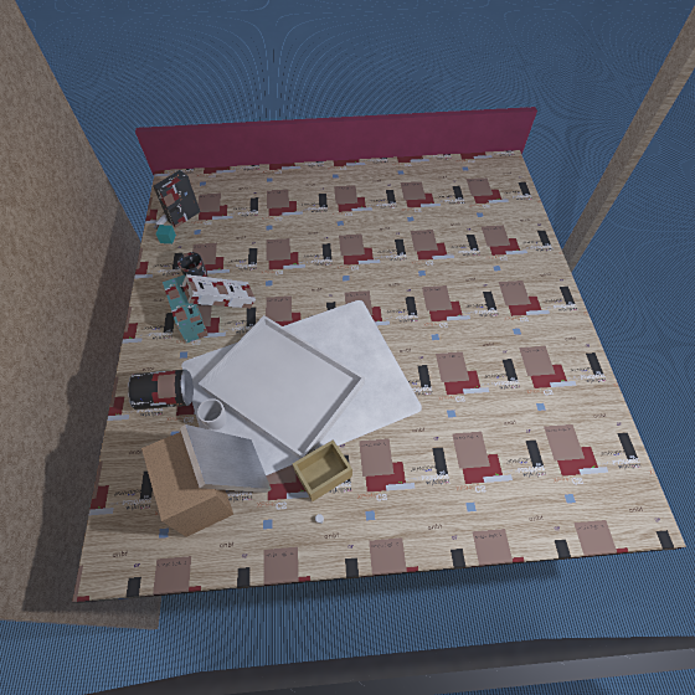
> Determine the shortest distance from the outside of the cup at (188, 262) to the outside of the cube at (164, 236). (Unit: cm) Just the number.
11.4
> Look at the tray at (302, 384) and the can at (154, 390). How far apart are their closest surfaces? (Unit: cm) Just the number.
1.6
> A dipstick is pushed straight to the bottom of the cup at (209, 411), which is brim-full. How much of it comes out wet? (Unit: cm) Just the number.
5.0
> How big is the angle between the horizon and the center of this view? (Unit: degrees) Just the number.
59
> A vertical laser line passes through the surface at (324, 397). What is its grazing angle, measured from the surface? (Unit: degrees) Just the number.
90
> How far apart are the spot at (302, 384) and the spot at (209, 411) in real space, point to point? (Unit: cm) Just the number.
19.6
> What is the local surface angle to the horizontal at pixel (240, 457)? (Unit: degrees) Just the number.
63
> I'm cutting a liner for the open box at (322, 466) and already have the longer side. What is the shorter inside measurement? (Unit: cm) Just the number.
5.5
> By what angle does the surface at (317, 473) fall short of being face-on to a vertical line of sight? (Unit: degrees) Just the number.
0
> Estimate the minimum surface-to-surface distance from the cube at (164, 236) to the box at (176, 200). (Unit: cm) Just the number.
2.3
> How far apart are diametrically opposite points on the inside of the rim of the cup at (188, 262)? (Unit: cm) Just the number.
5.1
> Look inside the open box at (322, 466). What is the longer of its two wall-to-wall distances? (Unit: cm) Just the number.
7.6
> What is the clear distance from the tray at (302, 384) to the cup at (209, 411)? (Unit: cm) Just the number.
1.0
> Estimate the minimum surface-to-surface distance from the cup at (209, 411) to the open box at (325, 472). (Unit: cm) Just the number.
17.0
